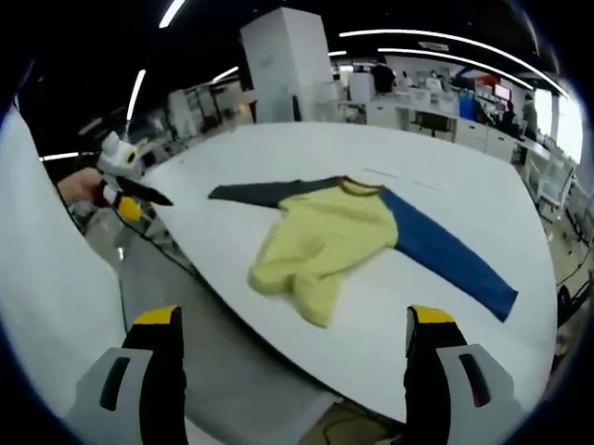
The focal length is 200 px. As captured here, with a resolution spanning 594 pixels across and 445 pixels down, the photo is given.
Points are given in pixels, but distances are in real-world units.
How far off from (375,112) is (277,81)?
1.61m

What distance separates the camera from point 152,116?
12.671ft

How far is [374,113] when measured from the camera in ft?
6.66

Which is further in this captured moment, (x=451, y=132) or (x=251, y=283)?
(x=451, y=132)

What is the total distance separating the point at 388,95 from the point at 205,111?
5058mm

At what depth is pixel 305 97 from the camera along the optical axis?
2514mm

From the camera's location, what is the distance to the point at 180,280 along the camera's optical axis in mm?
392

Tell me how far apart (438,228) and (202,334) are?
0.53m

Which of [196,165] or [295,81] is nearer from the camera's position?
[196,165]

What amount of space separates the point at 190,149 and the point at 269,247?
1.63m

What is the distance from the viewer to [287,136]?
109.7 cm

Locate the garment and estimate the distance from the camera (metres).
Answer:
(334, 236), 0.389 metres

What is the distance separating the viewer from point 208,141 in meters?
1.61

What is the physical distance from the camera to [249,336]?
277 mm

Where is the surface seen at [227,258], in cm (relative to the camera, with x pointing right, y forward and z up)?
(-14.6, 41.9, -7.8)

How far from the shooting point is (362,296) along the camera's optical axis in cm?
29.5

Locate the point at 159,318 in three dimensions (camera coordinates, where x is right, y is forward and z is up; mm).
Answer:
(-69, 76, -49)

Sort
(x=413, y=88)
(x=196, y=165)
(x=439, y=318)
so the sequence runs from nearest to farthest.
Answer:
(x=439, y=318), (x=196, y=165), (x=413, y=88)
